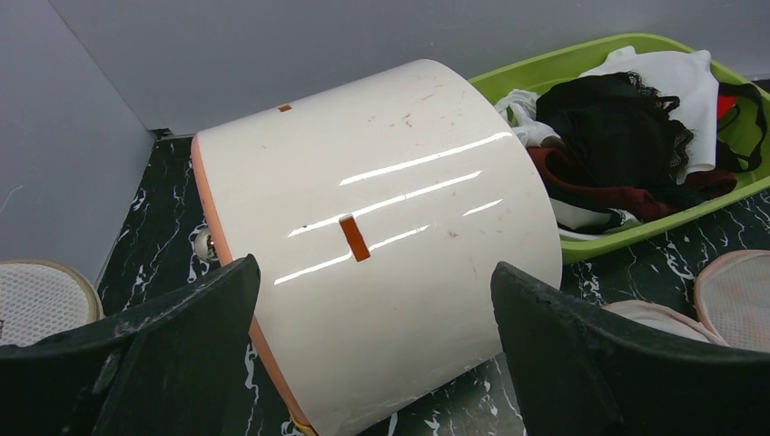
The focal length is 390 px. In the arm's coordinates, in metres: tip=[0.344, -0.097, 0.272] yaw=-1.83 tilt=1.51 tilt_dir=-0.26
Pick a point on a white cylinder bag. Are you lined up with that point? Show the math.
White cylinder bag: at (370, 183)
Going straight down, the gripper lands at: (382, 323)
Error right in the picture ≈ -0.004 m
Error up in the picture ≈ 0.061 m
Picture right, in the arm's axes = (cos(yaw), sin(yaw)) = (cos(-1.83), sin(-1.83)) = (-0.256, -0.967)
Picture up, in the arm's axes = (-sin(yaw), cos(yaw)) = (0.967, -0.256)
Move = error right * picture right + error up * picture up = -0.004 * (-0.256, -0.967) + 0.061 * (0.967, -0.256) = (0.060, -0.012) m
New position = tip + move = (0.344, -0.097) + (0.060, -0.012) = (0.404, -0.109) m
Distance to move = sqrt(0.060^2 + (-0.012)^2) = 0.061 m
Lined up (within 0.02 m)? 0.061 >= 0.02, so no
